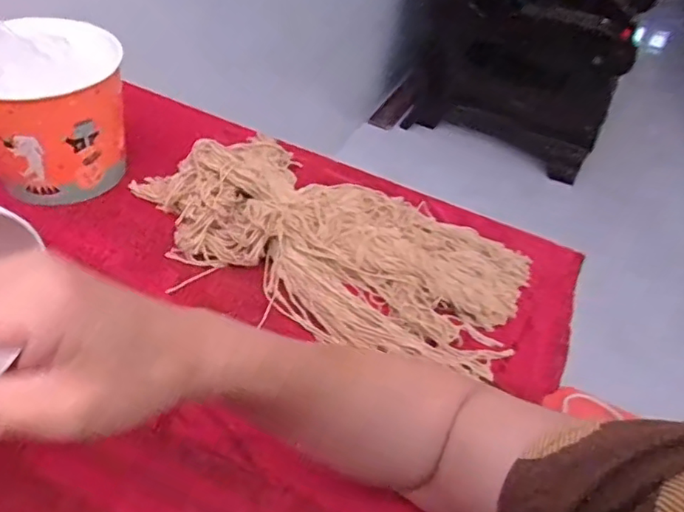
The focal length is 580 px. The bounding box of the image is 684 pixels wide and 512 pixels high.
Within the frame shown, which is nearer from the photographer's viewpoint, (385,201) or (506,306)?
(506,306)

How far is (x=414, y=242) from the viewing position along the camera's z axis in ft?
1.899

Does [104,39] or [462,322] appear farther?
[104,39]

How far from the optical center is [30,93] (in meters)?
0.512

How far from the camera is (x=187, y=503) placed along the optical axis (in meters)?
0.397

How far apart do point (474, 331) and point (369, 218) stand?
0.158m

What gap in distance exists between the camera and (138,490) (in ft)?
1.306

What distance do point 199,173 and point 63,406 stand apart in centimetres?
41.6

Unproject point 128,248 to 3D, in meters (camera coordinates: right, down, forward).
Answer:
(-0.218, -0.007, 0.587)

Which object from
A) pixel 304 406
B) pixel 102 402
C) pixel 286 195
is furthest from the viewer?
pixel 286 195

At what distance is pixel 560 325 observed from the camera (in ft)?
1.782

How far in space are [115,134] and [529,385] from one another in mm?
479

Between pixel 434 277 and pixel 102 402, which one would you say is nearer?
pixel 102 402

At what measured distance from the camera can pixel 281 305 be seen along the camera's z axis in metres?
0.535

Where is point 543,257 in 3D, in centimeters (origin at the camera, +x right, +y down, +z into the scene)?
(21.1, 0.1, 60.6)

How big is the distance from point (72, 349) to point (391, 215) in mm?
428

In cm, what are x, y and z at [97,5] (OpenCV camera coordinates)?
(-29.1, -29.8, 68.4)

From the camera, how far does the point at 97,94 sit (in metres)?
0.551

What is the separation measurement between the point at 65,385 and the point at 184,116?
605 mm

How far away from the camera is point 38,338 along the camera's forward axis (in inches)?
7.72

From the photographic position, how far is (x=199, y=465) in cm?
41.4

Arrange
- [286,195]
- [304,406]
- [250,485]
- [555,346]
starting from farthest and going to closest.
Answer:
[286,195], [555,346], [250,485], [304,406]

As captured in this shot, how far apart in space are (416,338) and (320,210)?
16.9 centimetres
